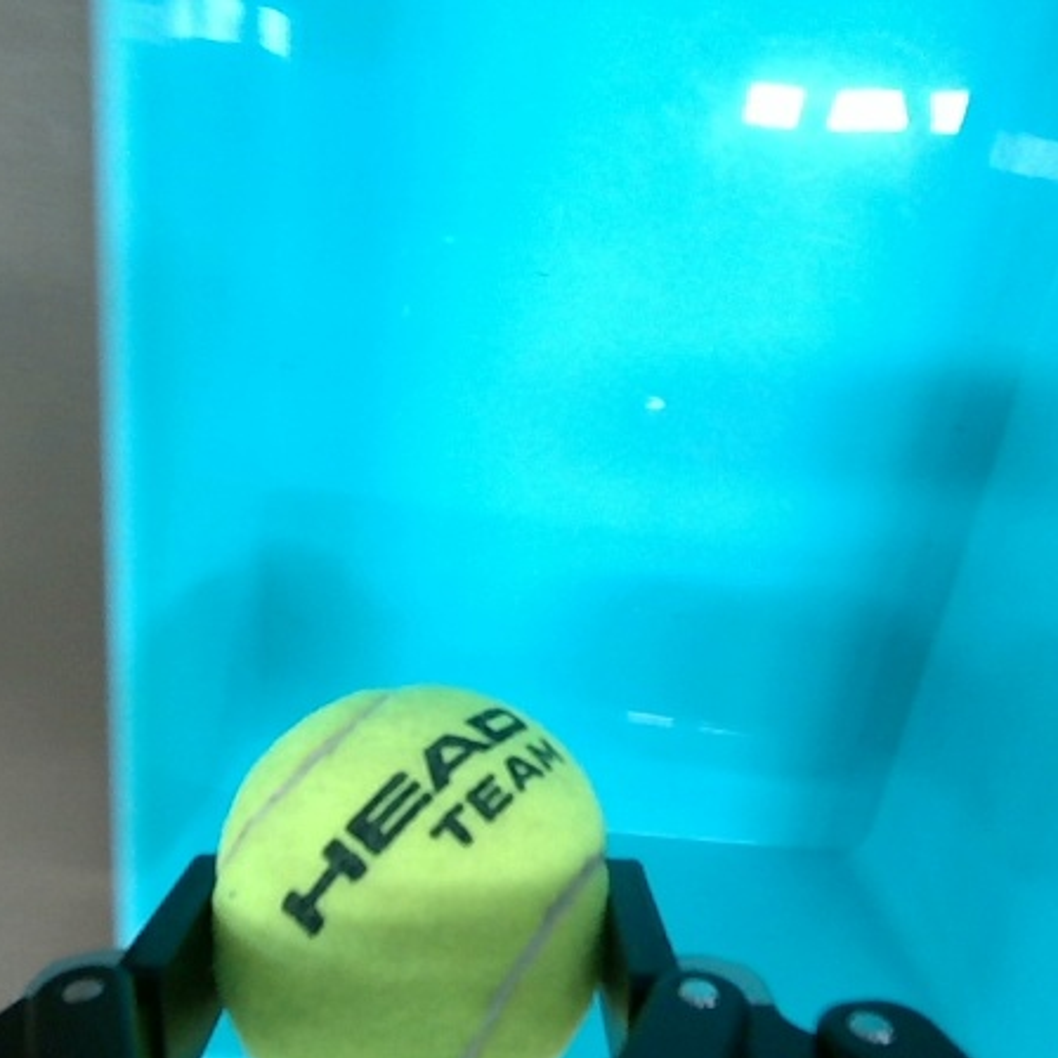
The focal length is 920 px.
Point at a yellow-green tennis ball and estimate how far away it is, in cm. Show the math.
Position in the image: (412, 879)
Edges: (213, 906), (603, 906)
Span in pixels = 603 - 213 = 390 px
Real span ≈ 5.7 cm
Depth = focal length · real span / span in pixels = 920 · 5.7 / 390 = 13.4 cm
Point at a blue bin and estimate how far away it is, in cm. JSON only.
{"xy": [716, 383], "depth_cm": 27.2}
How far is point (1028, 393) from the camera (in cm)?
27.3
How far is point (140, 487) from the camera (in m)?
0.187
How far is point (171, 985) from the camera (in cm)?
12.2
